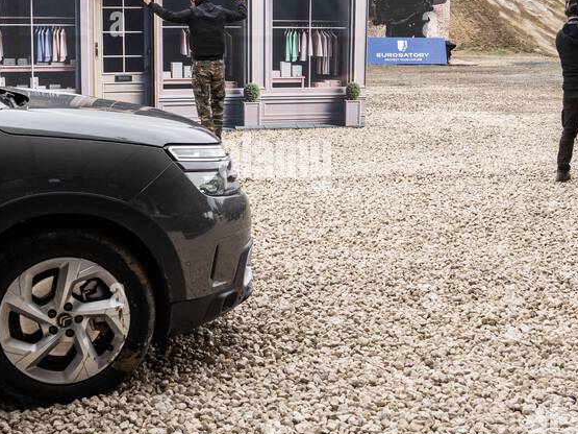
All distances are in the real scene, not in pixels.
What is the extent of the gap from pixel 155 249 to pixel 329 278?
7.74ft

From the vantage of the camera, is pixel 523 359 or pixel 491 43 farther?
pixel 491 43

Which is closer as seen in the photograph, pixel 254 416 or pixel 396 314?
pixel 254 416

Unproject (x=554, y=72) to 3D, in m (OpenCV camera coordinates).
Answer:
(9.63, -5.24, 32.15)

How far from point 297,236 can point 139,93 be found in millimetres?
8601

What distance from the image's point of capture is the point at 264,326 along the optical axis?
4.96 m

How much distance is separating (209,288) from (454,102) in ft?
55.9

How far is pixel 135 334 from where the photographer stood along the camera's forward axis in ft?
12.5

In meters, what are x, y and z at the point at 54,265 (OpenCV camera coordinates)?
(-0.96, 0.20, 3.59)

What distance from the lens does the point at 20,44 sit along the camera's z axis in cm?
1460

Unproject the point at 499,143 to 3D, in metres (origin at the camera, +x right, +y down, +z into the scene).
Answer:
(3.11, -1.09, 13.11)

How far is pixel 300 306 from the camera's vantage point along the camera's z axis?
533cm

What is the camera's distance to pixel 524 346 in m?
4.73

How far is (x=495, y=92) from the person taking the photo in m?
23.2

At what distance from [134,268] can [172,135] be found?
650 millimetres

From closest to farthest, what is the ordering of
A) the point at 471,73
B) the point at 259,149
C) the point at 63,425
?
the point at 63,425
the point at 259,149
the point at 471,73

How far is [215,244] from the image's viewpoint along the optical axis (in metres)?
3.92

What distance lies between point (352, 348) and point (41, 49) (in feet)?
37.5

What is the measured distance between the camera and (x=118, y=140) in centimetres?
375

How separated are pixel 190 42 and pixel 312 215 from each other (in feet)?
15.6

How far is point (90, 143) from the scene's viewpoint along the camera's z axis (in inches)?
145

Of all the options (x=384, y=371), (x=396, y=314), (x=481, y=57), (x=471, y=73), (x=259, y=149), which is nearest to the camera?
(x=384, y=371)

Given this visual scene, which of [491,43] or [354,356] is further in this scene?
[491,43]
